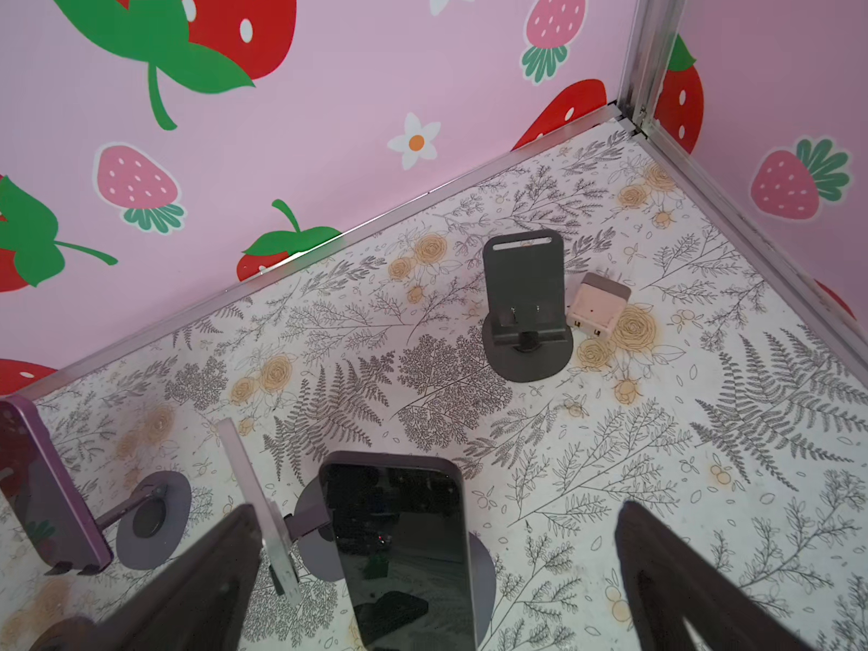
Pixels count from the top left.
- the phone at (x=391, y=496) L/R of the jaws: left
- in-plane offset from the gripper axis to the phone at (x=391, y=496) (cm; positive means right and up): -2.0, -6.2
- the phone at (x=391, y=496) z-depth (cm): 17.3
